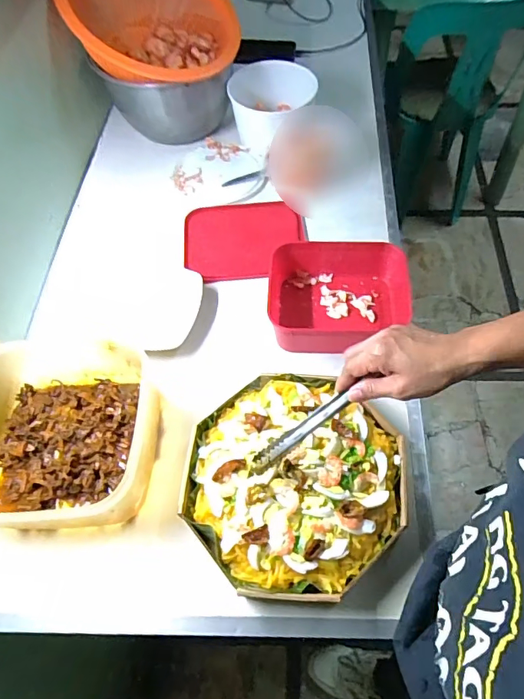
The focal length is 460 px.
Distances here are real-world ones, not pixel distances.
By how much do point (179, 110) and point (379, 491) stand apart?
0.74 m

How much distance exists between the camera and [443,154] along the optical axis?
1.93 m

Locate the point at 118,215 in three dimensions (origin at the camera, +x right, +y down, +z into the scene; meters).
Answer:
(-0.245, -0.230, 0.834)

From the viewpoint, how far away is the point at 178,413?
64.3cm

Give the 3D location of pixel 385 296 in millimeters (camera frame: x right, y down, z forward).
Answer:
(192, -81, 699)

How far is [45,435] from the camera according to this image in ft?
1.99

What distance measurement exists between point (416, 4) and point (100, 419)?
1301 millimetres

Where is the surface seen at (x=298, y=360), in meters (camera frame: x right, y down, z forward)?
(0.060, 0.019, 0.716)

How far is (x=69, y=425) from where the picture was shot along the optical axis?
2.004 feet

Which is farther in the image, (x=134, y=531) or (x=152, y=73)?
(x=152, y=73)

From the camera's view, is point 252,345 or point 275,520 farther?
point 252,345

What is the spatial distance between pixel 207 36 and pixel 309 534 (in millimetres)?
925

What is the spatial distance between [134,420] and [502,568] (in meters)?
0.47

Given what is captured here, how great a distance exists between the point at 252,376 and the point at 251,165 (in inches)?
16.40

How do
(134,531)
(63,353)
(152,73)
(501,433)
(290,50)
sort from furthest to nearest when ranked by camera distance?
(501,433)
(290,50)
(152,73)
(63,353)
(134,531)

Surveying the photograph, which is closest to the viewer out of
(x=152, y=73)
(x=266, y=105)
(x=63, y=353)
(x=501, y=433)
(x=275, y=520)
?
(x=275, y=520)

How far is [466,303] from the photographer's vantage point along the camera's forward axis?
149.8 centimetres

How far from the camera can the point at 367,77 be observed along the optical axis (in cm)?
104.5

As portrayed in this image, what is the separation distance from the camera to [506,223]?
165.4cm

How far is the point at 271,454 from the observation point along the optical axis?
487mm

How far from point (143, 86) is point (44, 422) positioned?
57.4 centimetres

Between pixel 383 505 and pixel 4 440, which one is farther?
pixel 4 440

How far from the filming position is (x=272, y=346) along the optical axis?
2.415 ft
